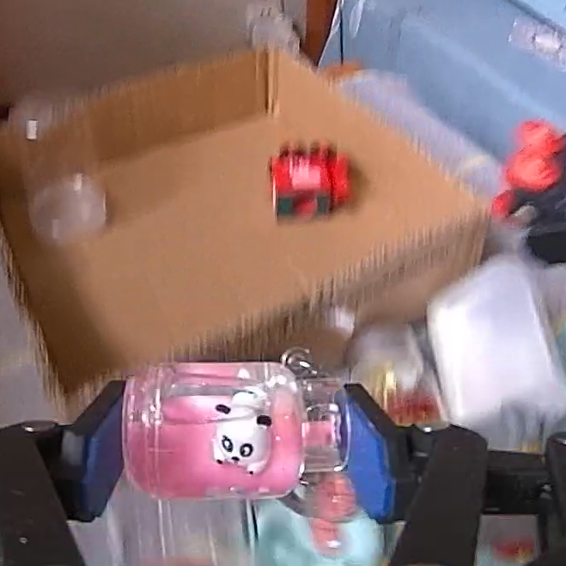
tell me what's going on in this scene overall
a gripper with blue pads is holding a small see-through pink container in front of an open cardboard box. the box has a red item and a clear container in it, and there's a blurry clutter of other objects around it. something light blue sits in the background at the upper right.
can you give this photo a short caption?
a gripper holds up a little clear and pink container near an open cardboard box.
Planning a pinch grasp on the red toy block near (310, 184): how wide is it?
0.053m
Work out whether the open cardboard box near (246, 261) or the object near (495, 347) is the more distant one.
The open cardboard box
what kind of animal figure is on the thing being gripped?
a black and white panda
